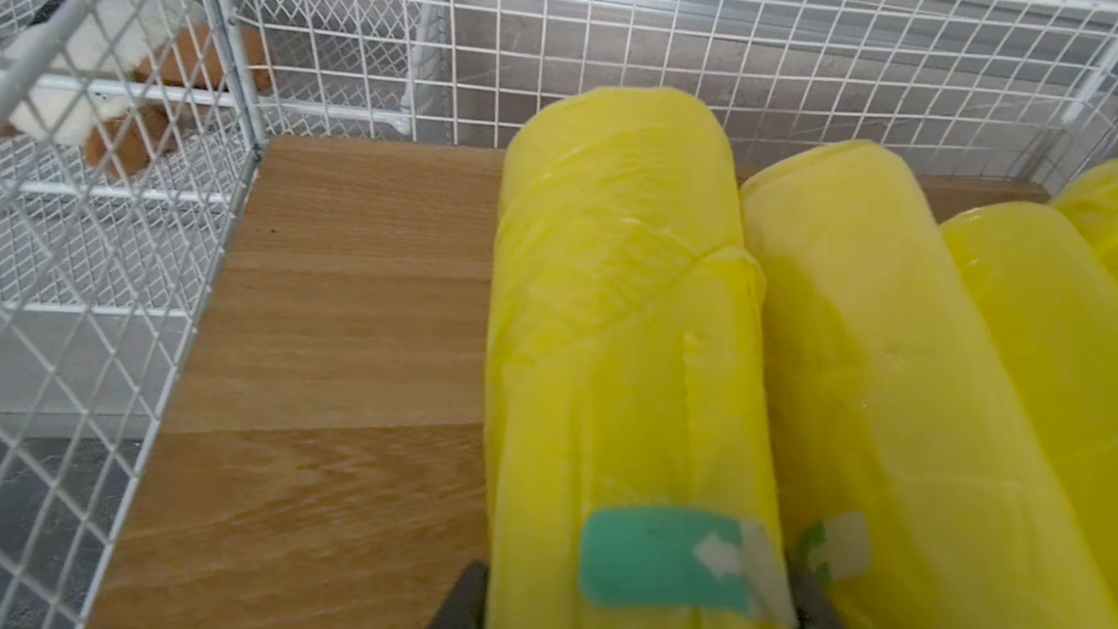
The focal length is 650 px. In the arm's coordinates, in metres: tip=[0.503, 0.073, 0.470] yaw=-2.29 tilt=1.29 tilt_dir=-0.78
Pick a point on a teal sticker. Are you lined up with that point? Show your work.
Teal sticker: at (654, 554)
Going straight down, the gripper lands at: (652, 593)
Error right in the image ≈ -0.005 m
Error up in the image ≈ -0.006 m (measured in the arm's xy plane; from this camera angle, the point appears above the landing spot)
Image right, in the arm's axes = (cos(yaw), sin(yaw)) = (cos(-2.29), sin(-2.29)) = (-0.659, -0.752)
Image up, in the arm's axes = (-sin(yaw), cos(yaw)) = (0.752, -0.659)
Move = error right · image right + error up · image up = -0.005 · (-0.659, -0.752) + (-0.006) · (0.752, -0.659) = (-0.001, 0.008) m
Goal = tip + move = (0.503, 0.073) + (-0.001, 0.008) = (0.502, 0.081) m
Distance to move = √((-0.001)² + 0.008²) = 0.008 m
Lined up (within 0.02 m)? 0.008 < 0.02, so yes
